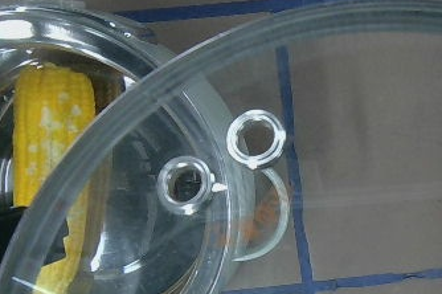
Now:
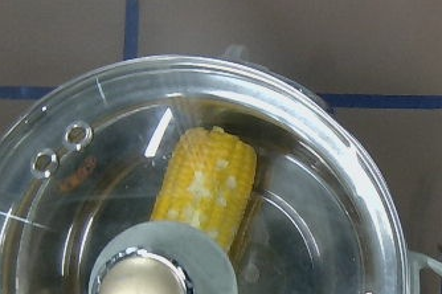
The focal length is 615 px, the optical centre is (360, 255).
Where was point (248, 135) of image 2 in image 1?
[78, 67]
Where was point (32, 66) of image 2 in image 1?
out of view
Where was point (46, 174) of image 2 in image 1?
out of view
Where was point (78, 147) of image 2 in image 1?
out of view
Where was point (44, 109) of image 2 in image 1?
out of view
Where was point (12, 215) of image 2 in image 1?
out of view
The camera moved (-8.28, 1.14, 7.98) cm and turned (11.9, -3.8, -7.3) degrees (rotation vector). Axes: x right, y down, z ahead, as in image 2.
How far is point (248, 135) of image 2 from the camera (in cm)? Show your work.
In image 1: (78, 67)
Lens distortion: small
With the camera's turn undone = (78, 67) rotated by (-11.9, 3.8, 7.3) degrees = (153, 174)
Shift in x = 153 - 248 = -95 px
Pixels from centre = 153 - 360 = -207 px
Depth = (focal length · move right - pixels from centre · move ahead) / shift = (615 · (-8.28) - (-207) · 7.98) / (-95) = (-5092.2 - (-1651.86)) / (-95) = -3440.34 / (-95) = 36.2 cm
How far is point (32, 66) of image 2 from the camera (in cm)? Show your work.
In image 1: out of view, so can't triangulate
Depth ≈ 44.9 cm
